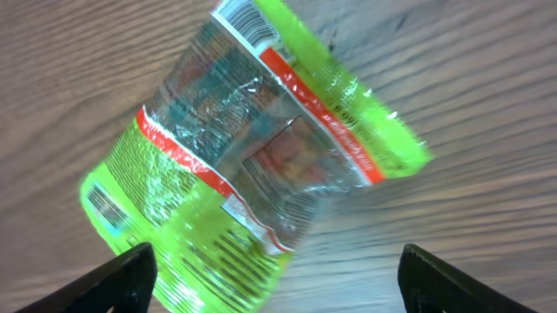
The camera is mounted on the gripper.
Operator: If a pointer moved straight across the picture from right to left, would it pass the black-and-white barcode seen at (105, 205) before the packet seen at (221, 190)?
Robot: No.
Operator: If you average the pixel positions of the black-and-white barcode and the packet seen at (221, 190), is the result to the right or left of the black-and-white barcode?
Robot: Right.
